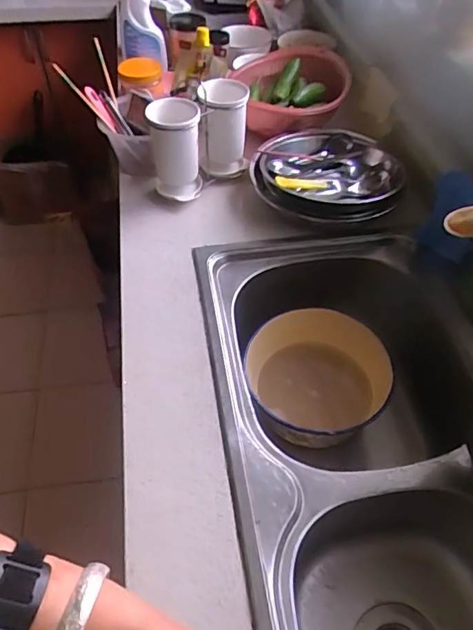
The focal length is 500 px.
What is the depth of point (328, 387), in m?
0.730
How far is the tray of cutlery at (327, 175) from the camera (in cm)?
88.6
